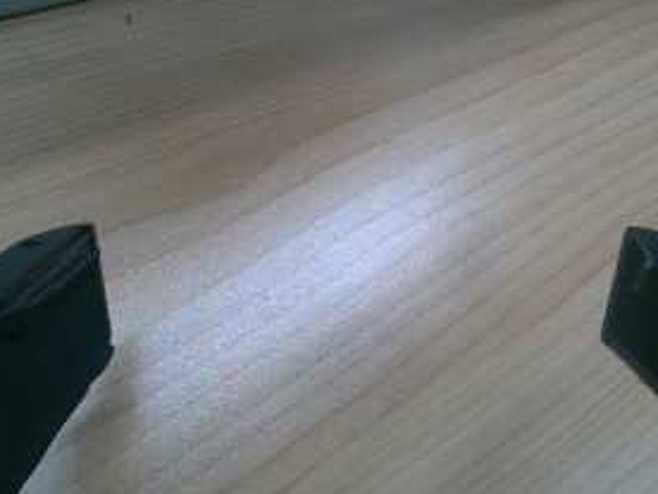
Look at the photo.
Query: Quick sanity check: point (36, 146) more than 93 mm out from the camera?
Result: Yes.
Query: How far is the tabletop at (356, 263) from point (270, 70), in millimeters?
Result: 69 mm.
Query: So how far away from us is the tabletop at (356, 263) in this picture, in millimeters?
Result: 133 mm.
Query: What's the distance from my viewpoint to point (268, 247), in millimeters?
Result: 130 mm.
Query: For the log: distance between point (36, 146) and point (547, 428), in millimeters?
Result: 144 mm.
Query: Could you estimate how far point (270, 70) is from the camera, in millimeters?
Result: 159 mm.
Query: How much more remote from the camera is point (39, 137) than point (17, 280), in millimeters?
Result: 63 mm.
Query: Find the distance between point (158, 466) and the camera. In millimeters, please.
Result: 102 mm.
